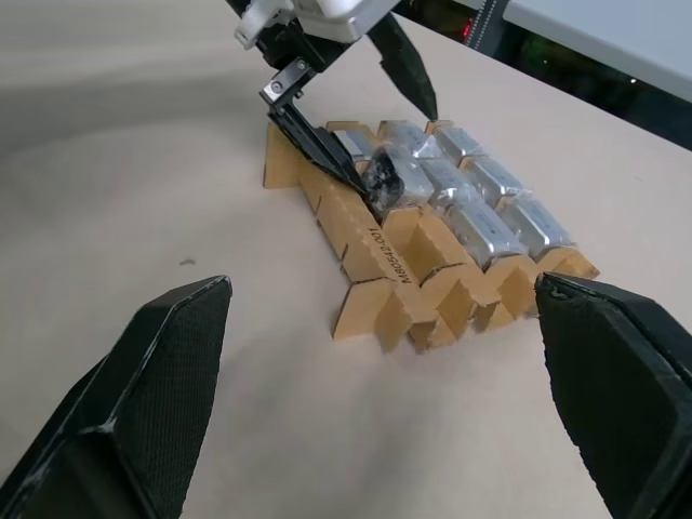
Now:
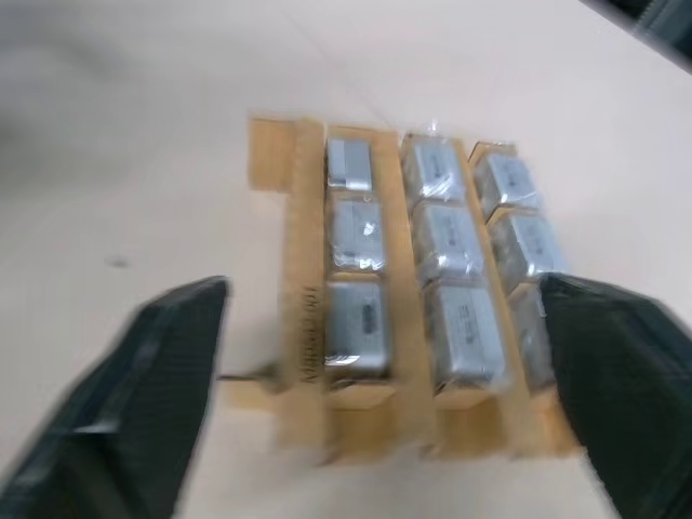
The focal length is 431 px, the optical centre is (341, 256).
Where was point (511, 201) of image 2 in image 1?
[469, 153]
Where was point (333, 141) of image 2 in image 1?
[337, 131]
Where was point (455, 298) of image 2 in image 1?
[471, 211]
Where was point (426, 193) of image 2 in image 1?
[416, 155]
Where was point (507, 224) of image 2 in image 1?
[473, 167]
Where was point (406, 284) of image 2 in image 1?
[431, 214]
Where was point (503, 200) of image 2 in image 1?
[464, 153]
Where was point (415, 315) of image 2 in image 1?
[448, 230]
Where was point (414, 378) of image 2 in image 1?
[468, 266]
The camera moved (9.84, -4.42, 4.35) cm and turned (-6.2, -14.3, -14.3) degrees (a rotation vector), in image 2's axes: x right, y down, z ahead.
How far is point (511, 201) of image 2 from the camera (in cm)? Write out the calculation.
In image 1: (469, 153)
Lens distortion: small
With the camera's turn undone = (469, 153) rotated by (6.2, 14.3, 14.3) degrees = (636, 142)
Shift in x = 636 − 511 = 125 px
Pixels from centre = 636 − 341 = 295 px
Depth = (focal length × move right − pixels from centre × move ahead) / shift = (431 × 9.84 − 295 × 4.35) / 125 = (4241.04 − 1283.25) / 125 = 2957.79 / 125 = 23.7 cm
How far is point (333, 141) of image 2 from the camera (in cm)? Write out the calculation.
In image 1: (337, 131)
Lens distortion: small
With the camera's turn undone = (337, 131) rotated by (6.2, 14.3, 14.3) degrees = (488, 90)
Shift in x = 488 − 333 = 155 px
Pixels from centre = 488 − 341 = 147 px
Depth = (focal length × move right − pixels from centre × move ahead) / shift = (431 × 9.84 − 147 × 4.35) / 155 = (4241.04 − 639.45) / 155 = 3601.59 / 155 = 23.2 cm
